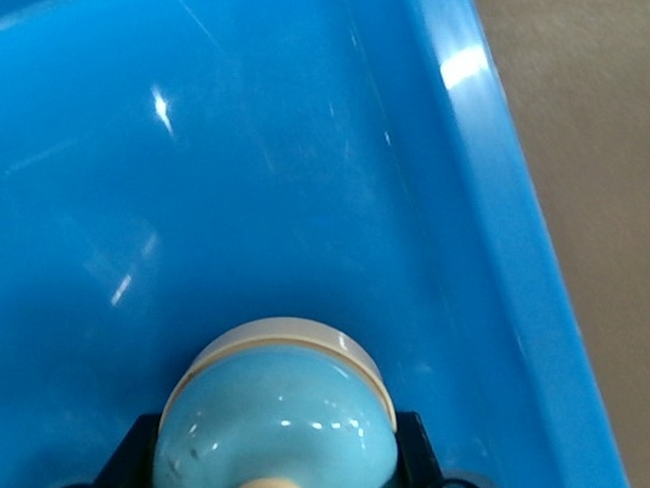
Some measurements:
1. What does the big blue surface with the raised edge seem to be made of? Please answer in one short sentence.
It seems to be made of smooth, shiny plastic.
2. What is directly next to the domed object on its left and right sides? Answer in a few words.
Black gripper parts
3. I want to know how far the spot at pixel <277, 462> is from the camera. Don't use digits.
Eleven centimetres.
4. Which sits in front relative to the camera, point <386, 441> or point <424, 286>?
Point <386, 441>.
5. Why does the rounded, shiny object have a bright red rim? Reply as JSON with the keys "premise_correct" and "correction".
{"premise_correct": false, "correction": "The rim is not red; it is a pale cream or off-white colour."}
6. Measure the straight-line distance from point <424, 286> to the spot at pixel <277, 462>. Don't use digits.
Seven centimetres.
